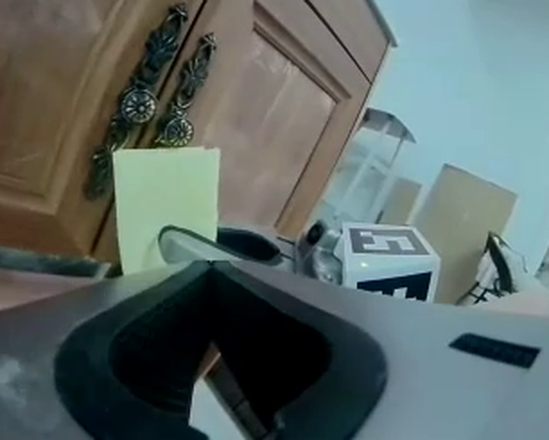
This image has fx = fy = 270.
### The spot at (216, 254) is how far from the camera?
19.2 cm.

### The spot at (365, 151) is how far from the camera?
216.1 cm.

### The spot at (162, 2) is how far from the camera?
11.8 cm.

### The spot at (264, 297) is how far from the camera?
9.1 cm.

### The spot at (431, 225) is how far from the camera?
213.6 cm.

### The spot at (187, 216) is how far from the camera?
19.6 cm.

